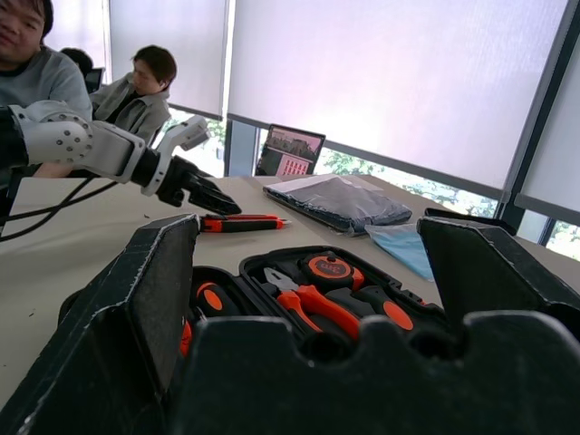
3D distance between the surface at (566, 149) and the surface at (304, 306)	72 cm
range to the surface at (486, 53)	80 cm
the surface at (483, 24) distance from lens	80 cm
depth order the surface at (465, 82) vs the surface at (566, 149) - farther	The surface at (465, 82)
